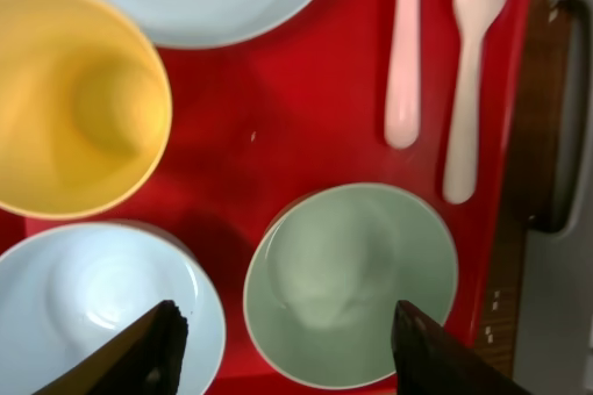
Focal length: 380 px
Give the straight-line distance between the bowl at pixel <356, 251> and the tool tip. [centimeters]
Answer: 15.5 centimeters
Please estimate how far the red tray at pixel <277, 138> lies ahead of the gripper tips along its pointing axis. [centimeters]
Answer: 14.2 centimeters
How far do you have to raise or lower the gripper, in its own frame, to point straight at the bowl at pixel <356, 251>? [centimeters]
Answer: 7.2 centimeters down
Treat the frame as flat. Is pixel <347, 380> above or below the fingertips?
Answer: below
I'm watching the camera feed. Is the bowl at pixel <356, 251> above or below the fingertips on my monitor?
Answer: above
